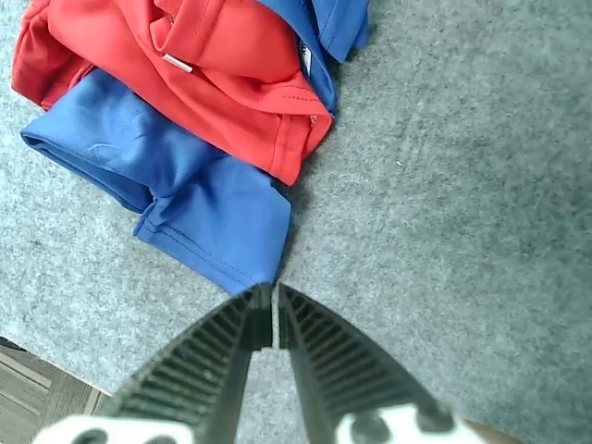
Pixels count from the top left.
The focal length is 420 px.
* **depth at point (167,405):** 8.2 cm
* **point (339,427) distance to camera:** 7.7 cm
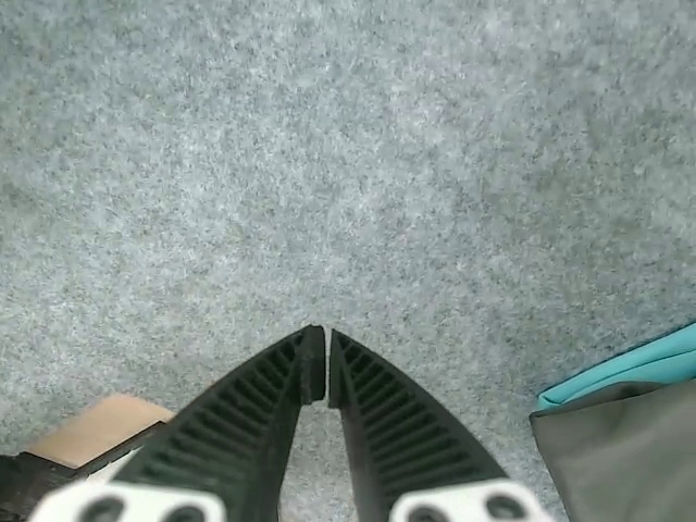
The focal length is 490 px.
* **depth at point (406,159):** 22.5 cm
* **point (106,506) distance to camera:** 7.1 cm
